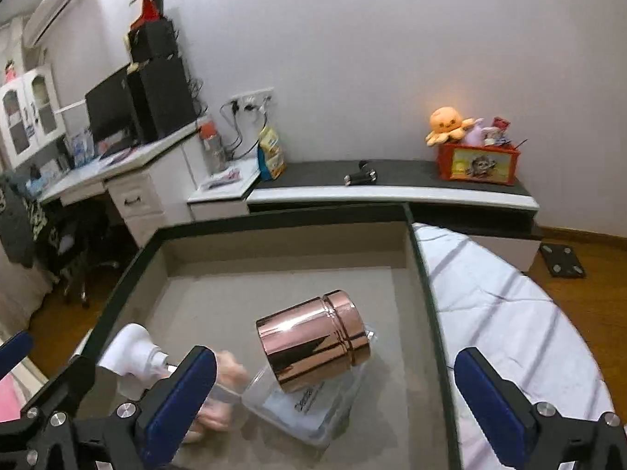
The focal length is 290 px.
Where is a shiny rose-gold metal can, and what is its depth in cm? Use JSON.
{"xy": [311, 341], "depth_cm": 14.0}
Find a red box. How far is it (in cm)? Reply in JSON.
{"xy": [460, 161], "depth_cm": 98.9}
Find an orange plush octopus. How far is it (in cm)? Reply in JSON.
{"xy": [448, 124], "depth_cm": 93.1}
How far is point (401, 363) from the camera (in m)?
0.198
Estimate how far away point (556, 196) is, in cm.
115.1
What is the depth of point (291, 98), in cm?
112.0
